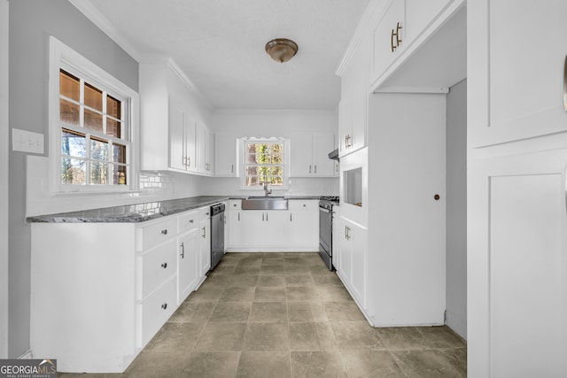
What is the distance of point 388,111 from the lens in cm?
199

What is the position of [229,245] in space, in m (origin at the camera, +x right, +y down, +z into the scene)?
(-0.91, 0.95, 4.21)

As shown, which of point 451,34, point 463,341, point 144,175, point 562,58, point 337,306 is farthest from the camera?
point 144,175

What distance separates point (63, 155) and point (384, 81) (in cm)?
233

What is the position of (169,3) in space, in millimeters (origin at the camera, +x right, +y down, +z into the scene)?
(-873, -1420, 1929)

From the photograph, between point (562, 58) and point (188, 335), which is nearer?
point (562, 58)

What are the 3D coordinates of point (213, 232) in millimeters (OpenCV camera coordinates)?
(-914, 563, 3262)

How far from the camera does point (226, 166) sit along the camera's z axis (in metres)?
4.61

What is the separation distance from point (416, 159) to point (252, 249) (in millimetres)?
2995

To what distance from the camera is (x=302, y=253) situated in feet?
13.6

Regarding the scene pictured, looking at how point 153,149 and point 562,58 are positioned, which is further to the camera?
point 153,149

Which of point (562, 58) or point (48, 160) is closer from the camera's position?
point (562, 58)

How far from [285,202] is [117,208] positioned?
97.0 inches

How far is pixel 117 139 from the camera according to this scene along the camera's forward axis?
7.81 feet

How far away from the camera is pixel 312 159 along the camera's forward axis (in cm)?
462

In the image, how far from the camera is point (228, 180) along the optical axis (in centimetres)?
481

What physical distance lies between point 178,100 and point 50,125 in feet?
5.03

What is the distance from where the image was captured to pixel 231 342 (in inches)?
71.6

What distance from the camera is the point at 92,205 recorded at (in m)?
2.02

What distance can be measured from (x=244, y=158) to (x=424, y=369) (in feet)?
13.2

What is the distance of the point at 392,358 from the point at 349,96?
2.25 meters

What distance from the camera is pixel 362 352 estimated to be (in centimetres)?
170

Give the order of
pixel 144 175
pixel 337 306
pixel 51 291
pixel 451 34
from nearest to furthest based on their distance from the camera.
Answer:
pixel 451 34, pixel 51 291, pixel 337 306, pixel 144 175
